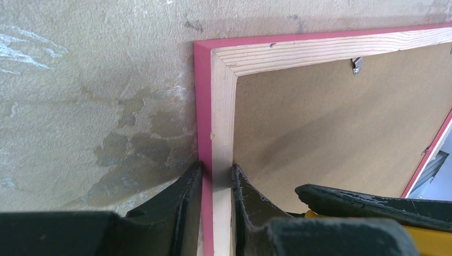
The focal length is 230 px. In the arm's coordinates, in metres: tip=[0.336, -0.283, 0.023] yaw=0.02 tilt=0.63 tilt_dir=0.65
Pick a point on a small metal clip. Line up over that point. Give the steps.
Small metal clip: at (356, 61)
Going straight down, the gripper lands at: (217, 167)
Error right in the image ≈ 0.111 m
Error up in the image ≈ 0.059 m
Image right, in the arm's axes = (cos(yaw), sin(yaw)) = (cos(0.02), sin(0.02)) = (1.000, 0.020)
Image up, in the arm's axes = (-sin(yaw), cos(yaw)) = (-0.020, 1.000)
Move = error right * image right + error up * image up = 0.111 * (1.000, 0.020) + 0.059 * (-0.020, 1.000) = (0.110, 0.061) m
Target = tip + move = (0.336, -0.283) + (0.110, 0.061) = (0.446, -0.222) m
Distance to move = sqrt(0.110^2 + 0.061^2) = 0.126 m
Lined up to begin with (within 0.02 m)? 0.126 >= 0.02, so no
